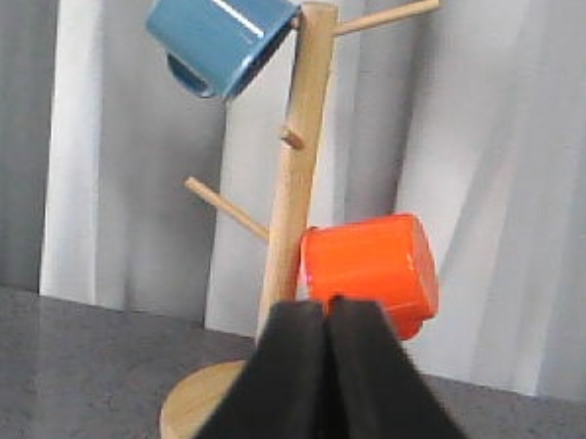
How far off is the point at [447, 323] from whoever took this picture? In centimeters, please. I'd say 72.5 centimeters.
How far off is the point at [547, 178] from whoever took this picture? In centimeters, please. I'd say 66.3 centimeters.
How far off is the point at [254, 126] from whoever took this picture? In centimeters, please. I'd say 70.8 centimeters.
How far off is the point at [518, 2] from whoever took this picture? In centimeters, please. I'd say 61.4 centimeters.
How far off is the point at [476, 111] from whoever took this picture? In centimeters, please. I'd say 65.2 centimeters.
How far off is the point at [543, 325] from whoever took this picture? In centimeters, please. I'd say 71.4 centimeters.
